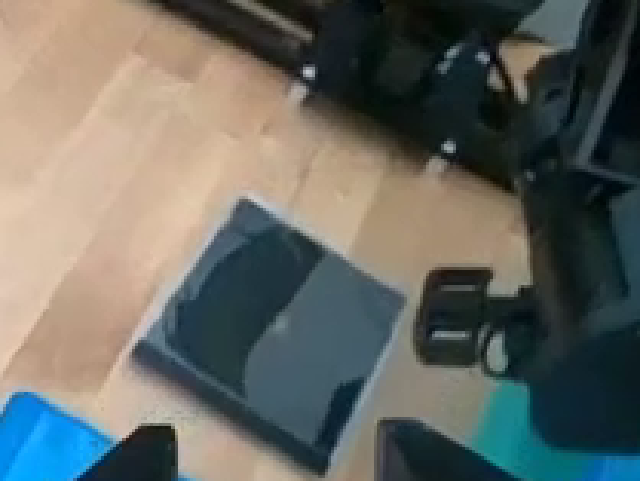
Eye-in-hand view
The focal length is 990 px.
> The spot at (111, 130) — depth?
0.623 m.
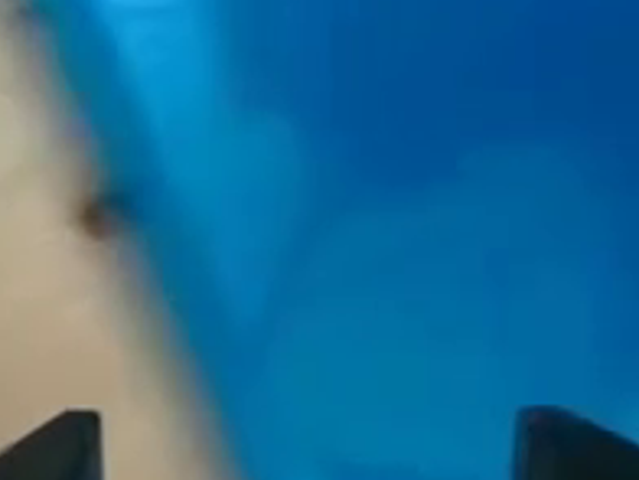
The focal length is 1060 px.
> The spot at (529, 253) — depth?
0.185 m.
